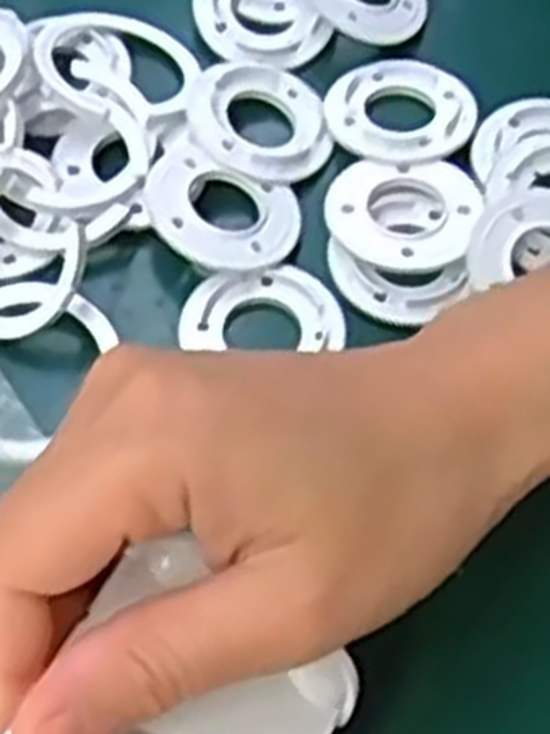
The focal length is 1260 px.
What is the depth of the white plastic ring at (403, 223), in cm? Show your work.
Edge pixels: (323, 208), (483, 208)
Physical size ≈ 4.5 cm
Apparent size = 483 - 323 = 160 px
Depth = focal length × physical size / apparent size = 1260 × 4.5 / 160 = 35.4 cm
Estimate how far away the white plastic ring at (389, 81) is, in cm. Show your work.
Edge pixels: (323, 111), (477, 111)
Physical size ≈ 4.6 cm
Apparent size = 477 - 323 = 154 px
Depth = focal length × physical size / apparent size = 1260 × 4.6 / 154 = 37.6 cm
